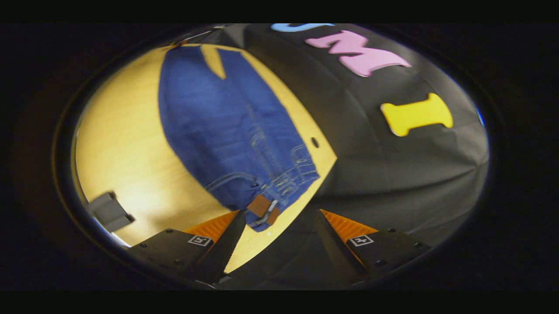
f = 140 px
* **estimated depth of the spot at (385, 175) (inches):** 16
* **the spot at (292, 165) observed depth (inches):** 14
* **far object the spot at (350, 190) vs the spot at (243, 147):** spot at (350, 190)
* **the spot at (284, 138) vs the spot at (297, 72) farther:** spot at (297, 72)
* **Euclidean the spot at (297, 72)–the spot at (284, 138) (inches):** 17
